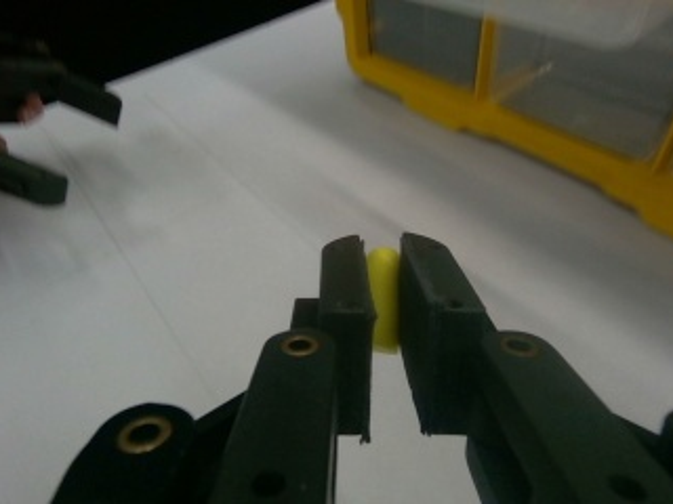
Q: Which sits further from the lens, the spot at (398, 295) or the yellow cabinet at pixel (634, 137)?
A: the yellow cabinet at pixel (634, 137)
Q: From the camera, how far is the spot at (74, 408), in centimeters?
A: around 22 centimeters
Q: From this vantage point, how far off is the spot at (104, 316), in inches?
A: around 10 inches
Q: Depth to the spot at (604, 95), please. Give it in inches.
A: around 10 inches
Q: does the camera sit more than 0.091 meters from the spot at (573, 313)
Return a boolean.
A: true
